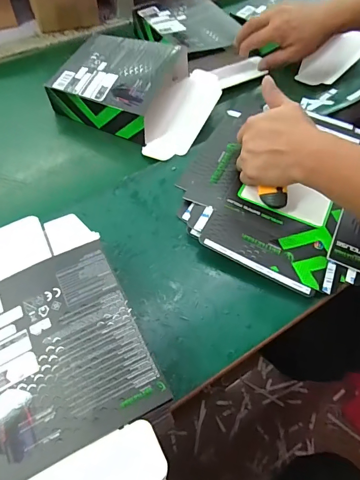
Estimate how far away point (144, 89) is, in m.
0.577
